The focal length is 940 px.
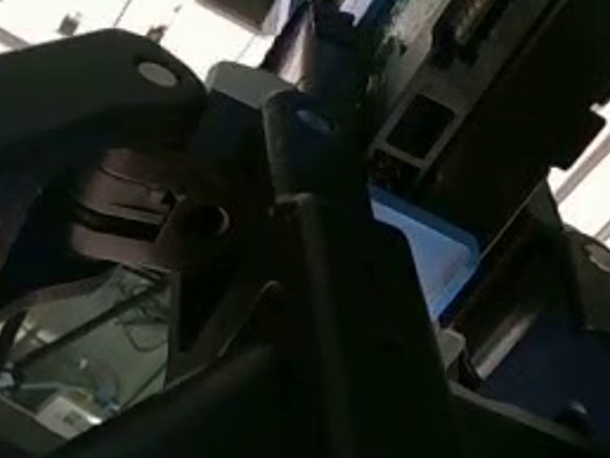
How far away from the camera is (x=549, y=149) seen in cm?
12.4

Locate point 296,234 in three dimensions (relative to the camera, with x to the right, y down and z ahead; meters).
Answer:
(-0.001, 0.000, 0.092)

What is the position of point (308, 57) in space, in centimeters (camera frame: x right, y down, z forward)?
(0.1, -2.6, 14.2)

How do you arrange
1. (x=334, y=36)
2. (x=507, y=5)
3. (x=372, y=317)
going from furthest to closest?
(x=334, y=36), (x=507, y=5), (x=372, y=317)

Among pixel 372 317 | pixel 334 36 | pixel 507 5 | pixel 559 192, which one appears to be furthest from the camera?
pixel 559 192

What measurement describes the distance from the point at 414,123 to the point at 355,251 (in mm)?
38

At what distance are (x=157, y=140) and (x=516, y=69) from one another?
0.153 ft

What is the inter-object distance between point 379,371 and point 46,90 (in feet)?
0.153

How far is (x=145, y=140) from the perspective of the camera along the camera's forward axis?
10.6 cm

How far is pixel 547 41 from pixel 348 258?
0.046 metres

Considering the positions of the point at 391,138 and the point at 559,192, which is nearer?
the point at 391,138

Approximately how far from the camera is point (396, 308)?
0.288 feet

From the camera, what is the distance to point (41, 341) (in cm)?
171.2

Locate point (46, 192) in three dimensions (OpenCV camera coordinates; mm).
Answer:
(-29, -4, 105)

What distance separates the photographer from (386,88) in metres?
0.131

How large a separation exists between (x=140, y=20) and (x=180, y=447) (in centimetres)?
44.0

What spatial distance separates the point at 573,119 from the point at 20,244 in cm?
7.0

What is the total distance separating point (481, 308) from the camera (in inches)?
5.27

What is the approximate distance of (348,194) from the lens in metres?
0.105

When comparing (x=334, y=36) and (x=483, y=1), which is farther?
(x=334, y=36)

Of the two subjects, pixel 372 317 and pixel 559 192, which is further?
pixel 559 192

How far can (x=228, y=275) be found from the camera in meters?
0.113

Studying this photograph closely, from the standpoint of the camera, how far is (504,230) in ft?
0.433
